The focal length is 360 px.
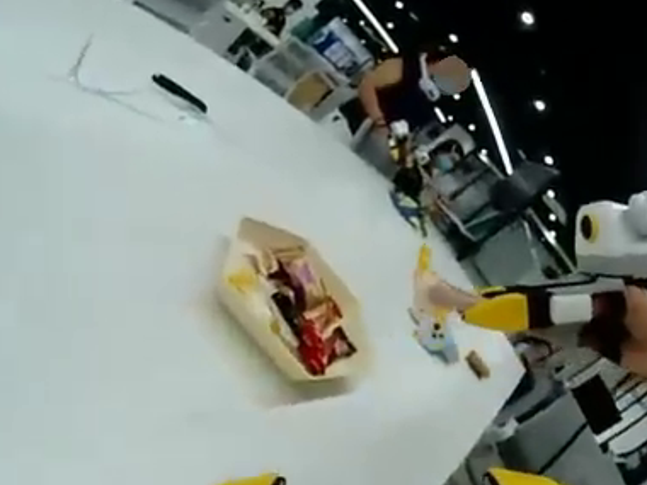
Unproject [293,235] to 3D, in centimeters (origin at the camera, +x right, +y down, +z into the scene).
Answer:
(-3.7, -0.9, 45.2)

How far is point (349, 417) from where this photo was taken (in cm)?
33.9

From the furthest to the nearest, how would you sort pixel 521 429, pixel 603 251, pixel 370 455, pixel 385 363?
1. pixel 521 429
2. pixel 385 363
3. pixel 370 455
4. pixel 603 251

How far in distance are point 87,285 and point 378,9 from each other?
6.00 m

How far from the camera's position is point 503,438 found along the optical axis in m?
1.25

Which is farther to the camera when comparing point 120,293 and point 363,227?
point 363,227

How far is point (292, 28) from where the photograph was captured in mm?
3561

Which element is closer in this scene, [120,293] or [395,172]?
[120,293]

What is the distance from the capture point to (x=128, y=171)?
34.0cm

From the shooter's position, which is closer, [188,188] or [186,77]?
[188,188]

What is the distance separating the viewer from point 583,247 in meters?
0.26

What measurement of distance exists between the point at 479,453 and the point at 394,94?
175.7 cm

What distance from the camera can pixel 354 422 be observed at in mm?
339

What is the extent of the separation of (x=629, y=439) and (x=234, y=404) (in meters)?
5.79

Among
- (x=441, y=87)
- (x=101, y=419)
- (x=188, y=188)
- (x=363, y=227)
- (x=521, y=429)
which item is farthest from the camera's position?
(x=441, y=87)

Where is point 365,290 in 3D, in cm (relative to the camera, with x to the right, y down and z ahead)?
(7.1, 8.1, 61.3)

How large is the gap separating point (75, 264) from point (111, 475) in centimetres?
15.0

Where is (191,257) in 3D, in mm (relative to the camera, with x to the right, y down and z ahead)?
(-127, 11, 333)

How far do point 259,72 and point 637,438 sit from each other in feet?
20.70

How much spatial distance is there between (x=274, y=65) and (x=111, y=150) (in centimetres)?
273.9

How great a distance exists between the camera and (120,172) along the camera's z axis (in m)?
0.33

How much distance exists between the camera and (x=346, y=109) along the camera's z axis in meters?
1.74

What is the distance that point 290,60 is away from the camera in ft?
8.99
